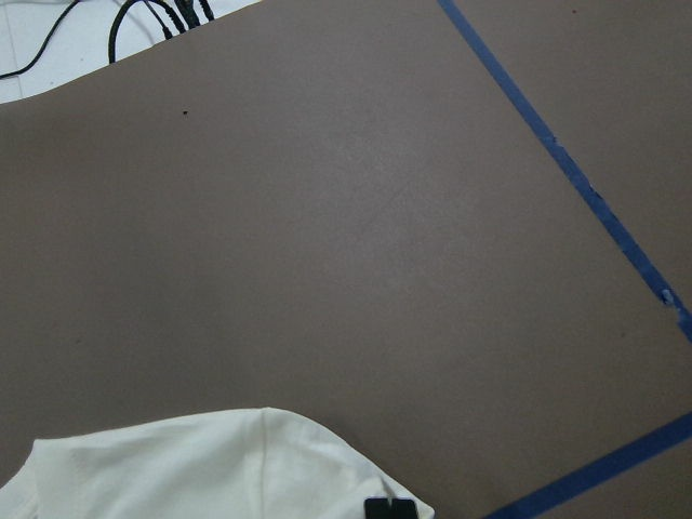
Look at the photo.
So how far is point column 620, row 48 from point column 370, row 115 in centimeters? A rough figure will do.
18cm
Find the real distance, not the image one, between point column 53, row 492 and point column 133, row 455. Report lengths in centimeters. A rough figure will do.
5cm
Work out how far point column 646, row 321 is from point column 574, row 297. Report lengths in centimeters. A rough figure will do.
4cm
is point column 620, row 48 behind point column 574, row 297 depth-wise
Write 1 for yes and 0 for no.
1
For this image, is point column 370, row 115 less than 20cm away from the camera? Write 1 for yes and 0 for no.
0
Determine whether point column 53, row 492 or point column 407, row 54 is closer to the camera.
point column 53, row 492
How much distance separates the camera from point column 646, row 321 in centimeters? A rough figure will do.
27cm
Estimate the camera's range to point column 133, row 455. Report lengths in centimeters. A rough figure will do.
28cm
